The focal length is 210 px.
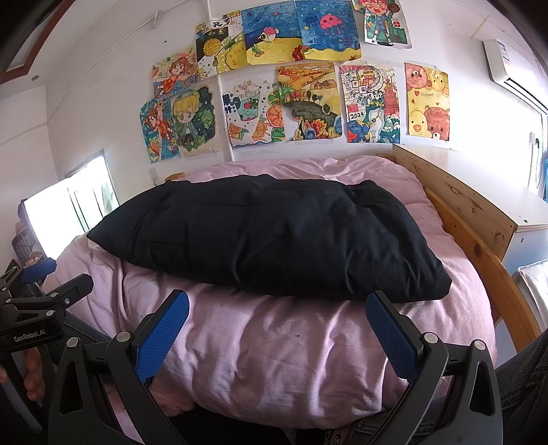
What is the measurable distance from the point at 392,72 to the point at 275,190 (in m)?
0.880

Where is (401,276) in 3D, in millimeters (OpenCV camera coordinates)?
(126, 45, 182)

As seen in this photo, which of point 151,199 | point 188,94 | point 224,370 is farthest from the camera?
point 188,94

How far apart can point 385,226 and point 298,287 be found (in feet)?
0.419

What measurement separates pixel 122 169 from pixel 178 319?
151.2 centimetres

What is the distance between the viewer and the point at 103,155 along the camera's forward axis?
1.097 meters

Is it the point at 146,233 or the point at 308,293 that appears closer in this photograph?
the point at 308,293

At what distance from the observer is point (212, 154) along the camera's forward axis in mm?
984

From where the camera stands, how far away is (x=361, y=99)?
0.730 meters

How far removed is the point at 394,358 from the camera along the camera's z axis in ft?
0.226

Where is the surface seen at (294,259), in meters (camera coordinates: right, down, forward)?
(0.019, 0.027, 0.205)

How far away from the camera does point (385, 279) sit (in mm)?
185

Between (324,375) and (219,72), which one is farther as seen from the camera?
(219,72)

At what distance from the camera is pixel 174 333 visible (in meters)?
0.090

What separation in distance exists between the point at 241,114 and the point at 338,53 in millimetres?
524

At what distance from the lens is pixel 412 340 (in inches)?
2.41

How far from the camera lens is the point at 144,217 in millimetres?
295

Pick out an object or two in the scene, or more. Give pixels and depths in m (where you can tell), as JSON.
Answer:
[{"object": "white cabinet", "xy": [527, 212]}, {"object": "pink duvet", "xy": [274, 348], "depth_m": 0.212}, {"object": "large black padded garment", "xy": [270, 236], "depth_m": 0.217}]
